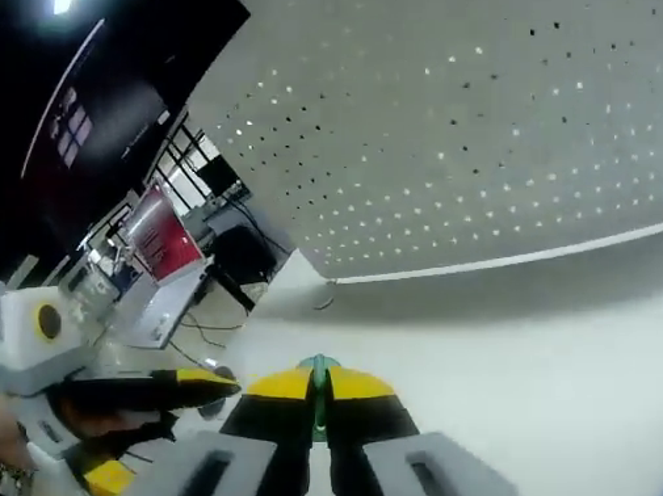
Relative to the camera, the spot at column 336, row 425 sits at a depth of 0.064 meters.
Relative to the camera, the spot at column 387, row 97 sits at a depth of 0.220 meters.
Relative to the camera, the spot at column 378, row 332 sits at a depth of 0.337 meters.
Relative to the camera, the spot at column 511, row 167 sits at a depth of 0.211 meters.
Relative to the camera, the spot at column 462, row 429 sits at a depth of 0.184 meters.
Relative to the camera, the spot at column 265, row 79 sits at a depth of 0.252 meters.
